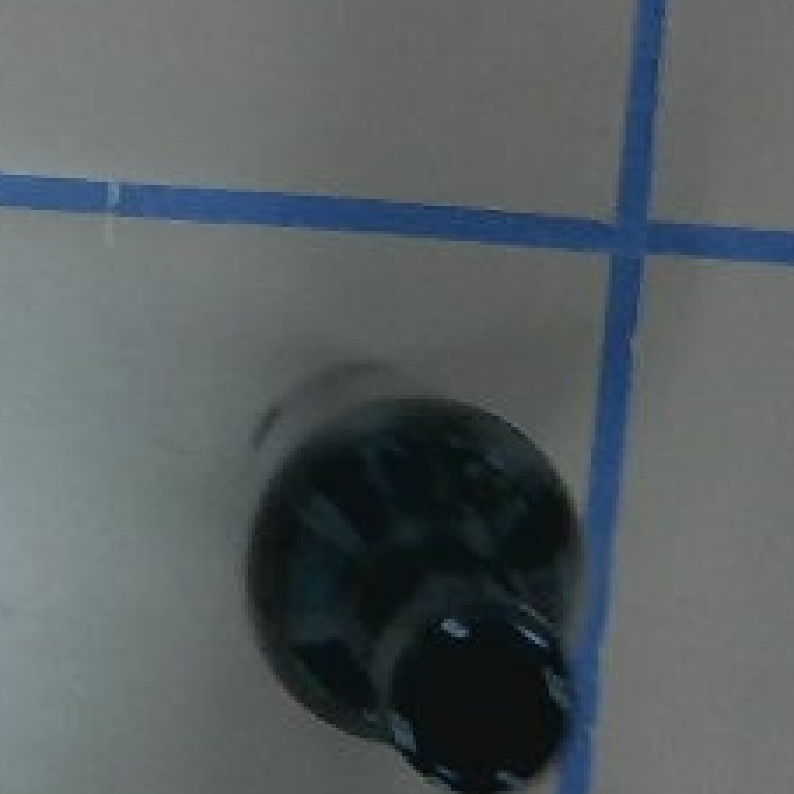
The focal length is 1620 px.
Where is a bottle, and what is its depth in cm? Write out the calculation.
Pixel: (417, 554)
Opposite edges: (249, 571), (574, 588)
Size in pixels = √((574 - 249)² + (588 - 571)²) = 325 px
Actual size ≈ 6.6 cm
Depth = focal length · actual size / size in pixels = 1620 · 6.6 / 325 = 32.9 cm
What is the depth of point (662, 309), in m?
0.483
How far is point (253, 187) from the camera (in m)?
0.481
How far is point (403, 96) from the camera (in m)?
0.481
